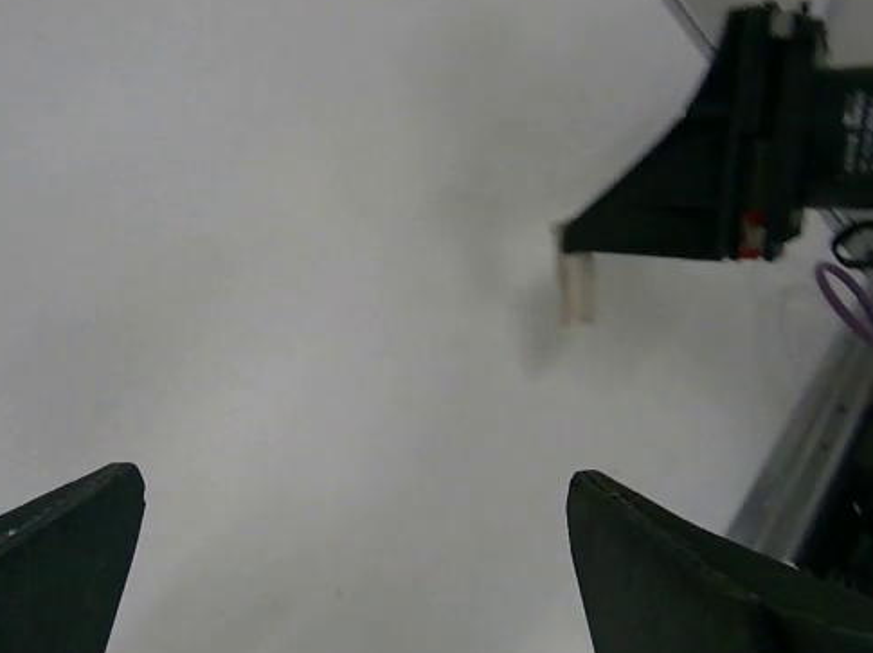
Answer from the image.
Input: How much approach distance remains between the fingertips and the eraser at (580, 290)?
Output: 19.6cm
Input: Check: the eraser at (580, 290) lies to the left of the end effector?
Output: No
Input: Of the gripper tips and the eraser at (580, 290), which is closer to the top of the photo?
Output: The eraser at (580, 290)
